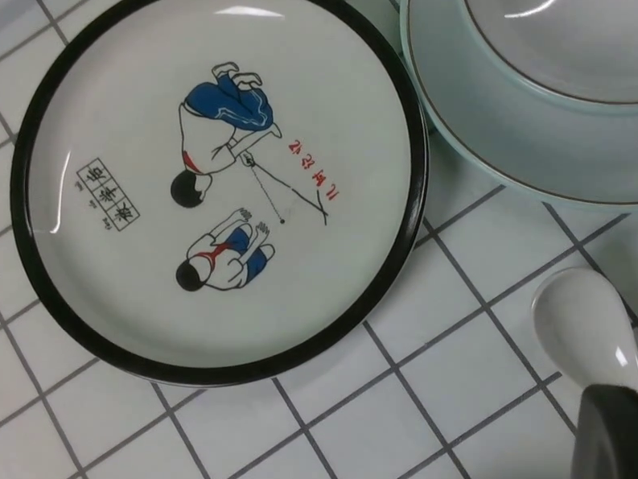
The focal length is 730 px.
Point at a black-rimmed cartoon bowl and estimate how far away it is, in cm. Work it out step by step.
Location: (220, 164)
Opposite edges: (11, 178), (426, 178)
Apparent size = 426 − 11 = 415 px
Physical size ≈ 18.6 cm
Depth = focal length × physical size ÷ apparent size = 730 × 18.6 ÷ 415 = 32.7 cm
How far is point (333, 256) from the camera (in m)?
0.317
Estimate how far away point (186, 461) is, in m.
0.318
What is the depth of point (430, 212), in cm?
32.2
